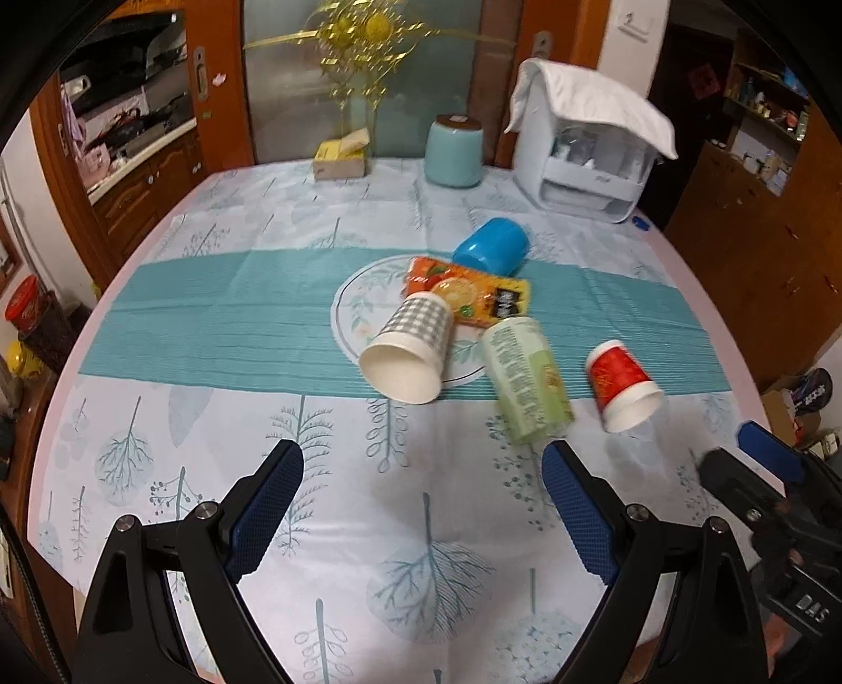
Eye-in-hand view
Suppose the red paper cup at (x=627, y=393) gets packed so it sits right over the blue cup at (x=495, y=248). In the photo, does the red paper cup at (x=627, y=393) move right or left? left
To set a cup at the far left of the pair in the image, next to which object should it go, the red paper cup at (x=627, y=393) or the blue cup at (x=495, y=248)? the blue cup
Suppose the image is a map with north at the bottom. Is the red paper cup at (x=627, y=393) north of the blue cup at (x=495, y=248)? yes
